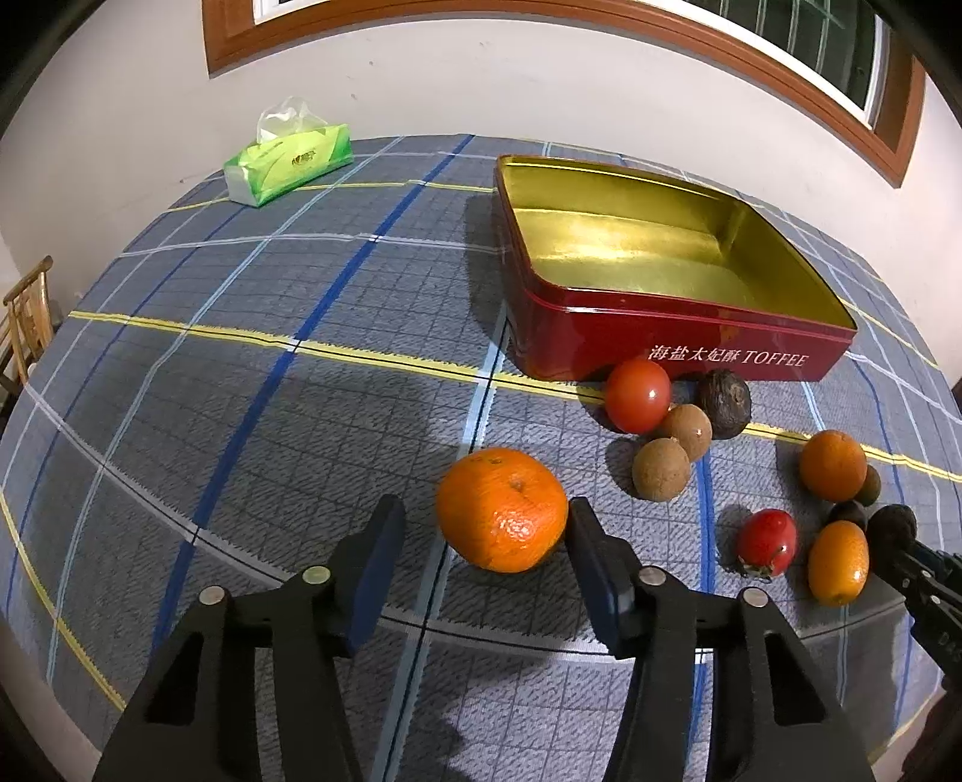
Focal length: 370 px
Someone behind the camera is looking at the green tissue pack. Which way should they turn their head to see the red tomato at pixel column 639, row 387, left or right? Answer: right
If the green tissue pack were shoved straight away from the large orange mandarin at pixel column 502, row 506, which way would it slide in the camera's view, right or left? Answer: left
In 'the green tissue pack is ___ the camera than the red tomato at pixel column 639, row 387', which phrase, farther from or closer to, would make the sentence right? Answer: farther from
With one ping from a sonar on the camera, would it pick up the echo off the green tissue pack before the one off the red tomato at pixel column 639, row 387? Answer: no
